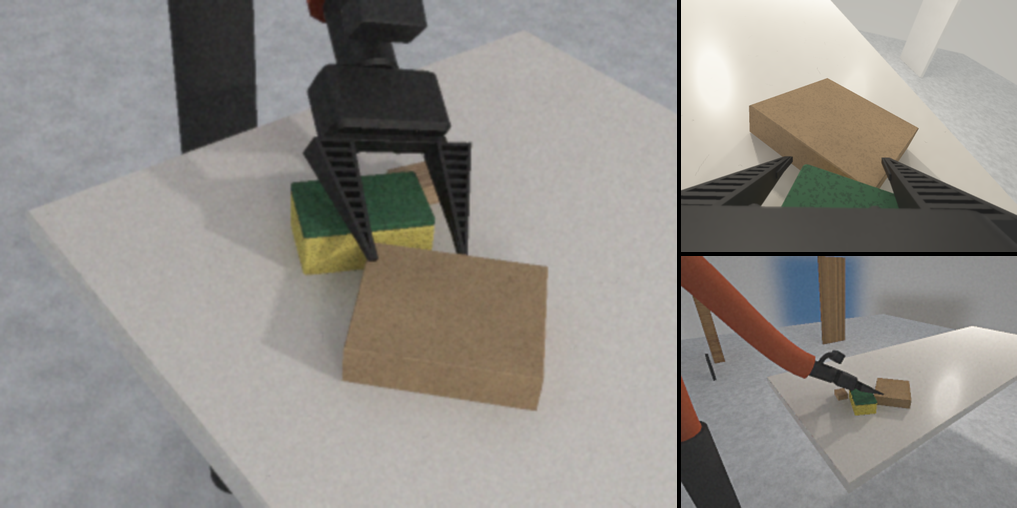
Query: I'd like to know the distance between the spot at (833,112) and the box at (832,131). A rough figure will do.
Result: Best guess: 0.03 m.
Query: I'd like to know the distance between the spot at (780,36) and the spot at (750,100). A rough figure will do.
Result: Best guess: 0.25 m.
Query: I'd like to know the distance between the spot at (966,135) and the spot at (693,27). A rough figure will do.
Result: Best guess: 2.16 m.
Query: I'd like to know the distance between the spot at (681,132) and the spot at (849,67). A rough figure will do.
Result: Best guess: 0.28 m.
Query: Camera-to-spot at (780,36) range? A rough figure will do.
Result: Roughly 0.42 m from the viewpoint.
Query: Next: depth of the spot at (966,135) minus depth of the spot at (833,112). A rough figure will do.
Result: Estimated 1.80 m.
